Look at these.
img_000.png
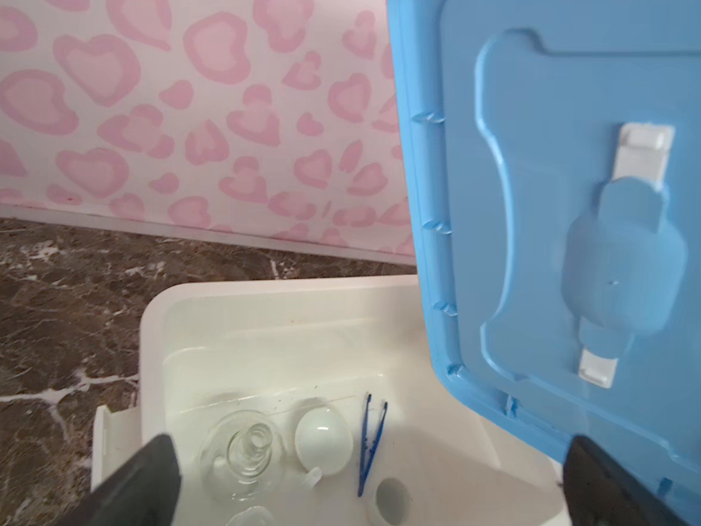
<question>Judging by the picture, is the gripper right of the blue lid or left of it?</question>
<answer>Left.</answer>
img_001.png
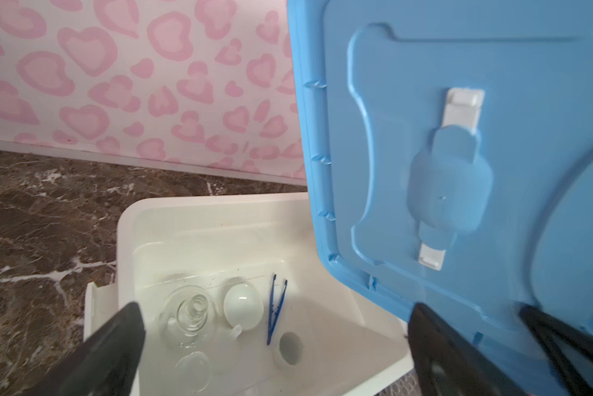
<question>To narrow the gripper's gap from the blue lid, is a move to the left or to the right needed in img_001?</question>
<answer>Right.</answer>
